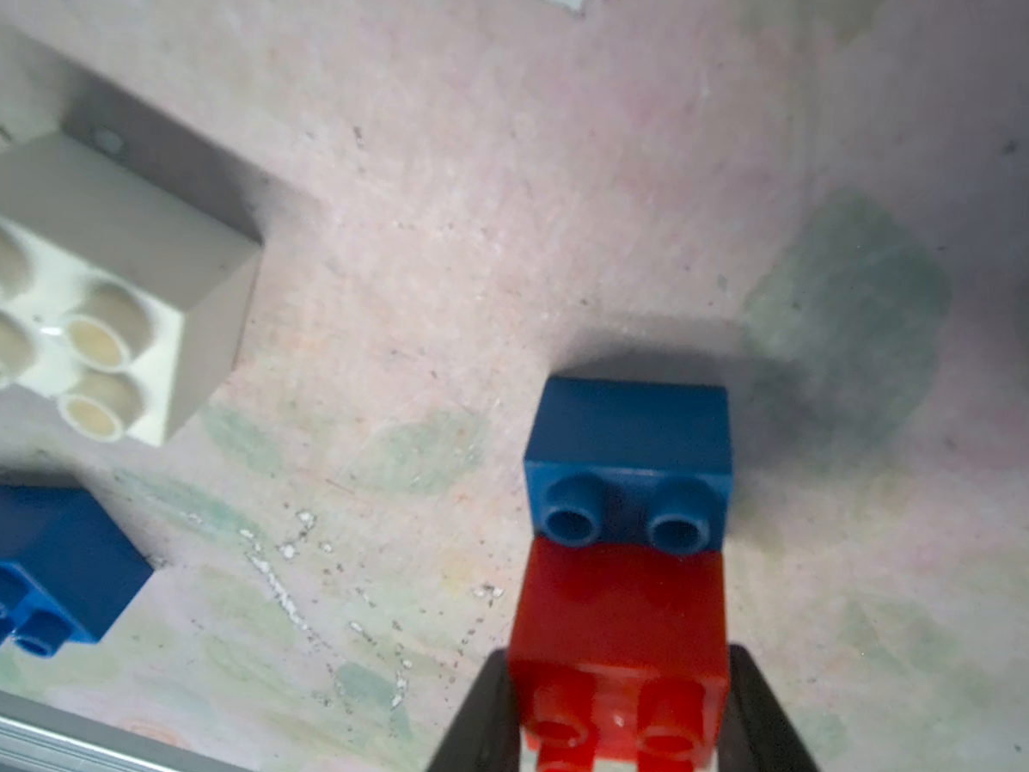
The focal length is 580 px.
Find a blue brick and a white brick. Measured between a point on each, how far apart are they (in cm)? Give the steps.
Blue brick: at (628, 435), depth: about 9.1 cm
White brick: at (65, 287), depth: about 8.0 cm
Difference across the image: about 8.1 cm
Depth difference = 9.1 - 8.0 = 1.1 cm
Total distance = sqrt(difference across the image^2 + depth difference^2) = sqrt(8.1^2 + 1.1^2) = 8.2 cm
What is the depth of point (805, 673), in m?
0.149
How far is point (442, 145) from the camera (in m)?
0.083
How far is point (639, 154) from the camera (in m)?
0.081
